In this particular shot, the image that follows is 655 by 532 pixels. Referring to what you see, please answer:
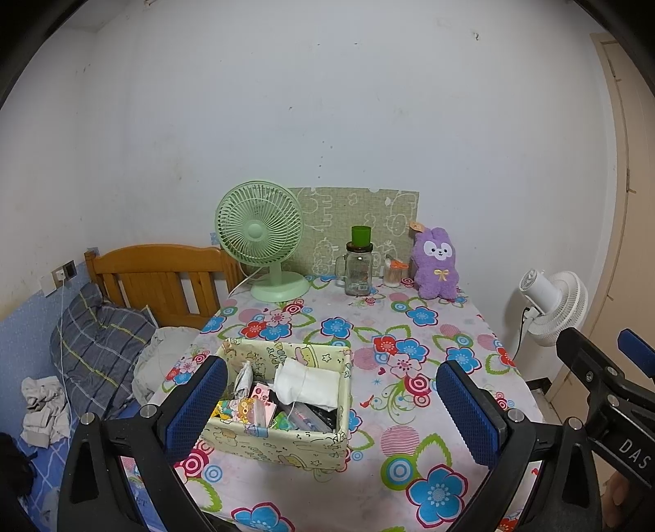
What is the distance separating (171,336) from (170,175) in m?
0.56

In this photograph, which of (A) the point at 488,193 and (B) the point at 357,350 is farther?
(A) the point at 488,193

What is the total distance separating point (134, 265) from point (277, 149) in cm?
76.8

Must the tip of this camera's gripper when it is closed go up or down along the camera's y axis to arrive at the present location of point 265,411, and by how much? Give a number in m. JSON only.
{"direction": "down", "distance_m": 0.131}

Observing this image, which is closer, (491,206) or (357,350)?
(357,350)

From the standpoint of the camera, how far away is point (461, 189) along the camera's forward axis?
2.221 feet

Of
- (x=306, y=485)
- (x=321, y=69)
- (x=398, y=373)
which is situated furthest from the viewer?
(x=321, y=69)

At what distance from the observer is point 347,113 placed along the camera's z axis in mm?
611

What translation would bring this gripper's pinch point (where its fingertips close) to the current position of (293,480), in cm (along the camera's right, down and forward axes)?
(-4.7, 21.7, 12.1)

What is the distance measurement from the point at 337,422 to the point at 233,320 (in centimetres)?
41.1

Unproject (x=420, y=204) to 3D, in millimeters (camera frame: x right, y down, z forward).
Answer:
(280, -252, 715)

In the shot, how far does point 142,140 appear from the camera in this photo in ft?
2.10

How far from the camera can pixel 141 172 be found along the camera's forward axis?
698mm

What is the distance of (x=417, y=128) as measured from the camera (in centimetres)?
61.2

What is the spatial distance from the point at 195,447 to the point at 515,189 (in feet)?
3.54

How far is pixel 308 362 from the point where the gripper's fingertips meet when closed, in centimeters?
25.2

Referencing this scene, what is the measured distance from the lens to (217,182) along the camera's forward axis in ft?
2.36

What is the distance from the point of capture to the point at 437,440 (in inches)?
11.65

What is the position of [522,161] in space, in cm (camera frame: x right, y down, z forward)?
(66.4, -43.0, 59.6)

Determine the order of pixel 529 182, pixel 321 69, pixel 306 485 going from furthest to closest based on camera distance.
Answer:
pixel 529 182
pixel 321 69
pixel 306 485

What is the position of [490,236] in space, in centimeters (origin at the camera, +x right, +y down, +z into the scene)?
(55.3, -17.1, 73.1)

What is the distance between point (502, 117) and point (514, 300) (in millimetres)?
702

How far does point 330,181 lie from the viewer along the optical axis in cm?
70.8

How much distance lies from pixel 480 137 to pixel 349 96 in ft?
1.41

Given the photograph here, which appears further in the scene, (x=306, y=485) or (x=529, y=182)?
(x=529, y=182)

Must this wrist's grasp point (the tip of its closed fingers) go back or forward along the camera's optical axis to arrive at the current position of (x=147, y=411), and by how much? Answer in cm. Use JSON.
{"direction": "back", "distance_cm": 6.8}

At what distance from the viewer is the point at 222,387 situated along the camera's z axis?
101mm
